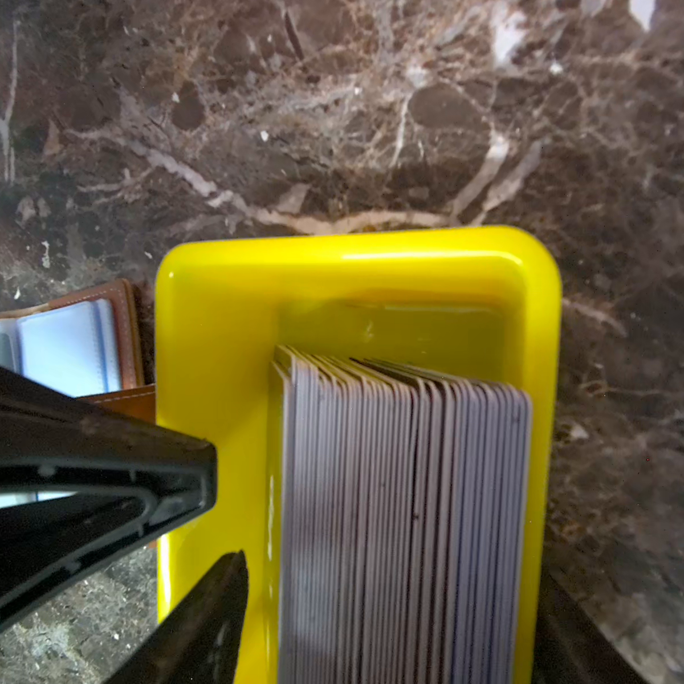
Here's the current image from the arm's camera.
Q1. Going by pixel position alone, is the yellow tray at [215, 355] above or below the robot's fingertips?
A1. Above

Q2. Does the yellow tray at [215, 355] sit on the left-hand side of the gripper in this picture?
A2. Yes

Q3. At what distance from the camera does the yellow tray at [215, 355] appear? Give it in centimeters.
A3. Approximately 10.8 cm

